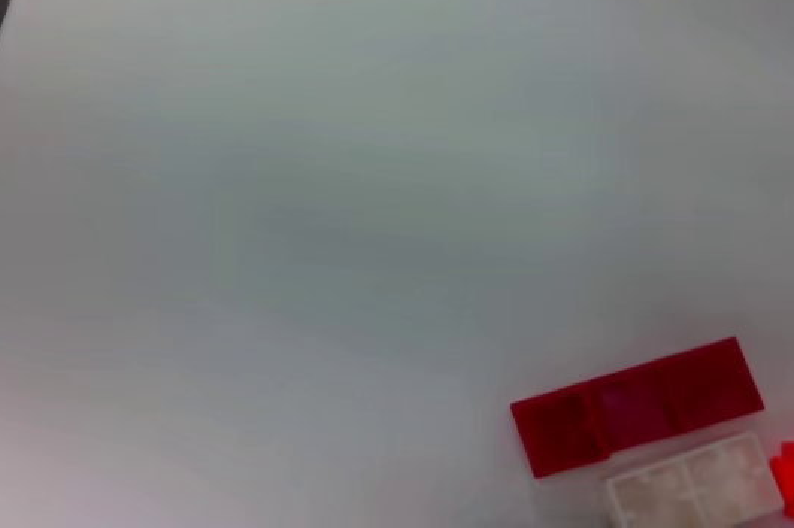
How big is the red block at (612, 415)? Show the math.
Real span ≈ 4.9 cm
Endpoints: (522, 442), (750, 374)
Span in pixels = √((750 - 522)² + (442 - 374)²) = 238 px
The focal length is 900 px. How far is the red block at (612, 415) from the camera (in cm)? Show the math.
Depth = focal length × real span / span in pixels = 900 × 4.9 / 238 = 18.5 cm
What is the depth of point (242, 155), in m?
0.21
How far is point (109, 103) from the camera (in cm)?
21.9
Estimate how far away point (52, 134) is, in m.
0.22
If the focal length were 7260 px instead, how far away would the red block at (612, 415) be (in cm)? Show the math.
Depth = focal length × real span / span in pixels = 7260 × 4.9 / 238 = 149.5 cm
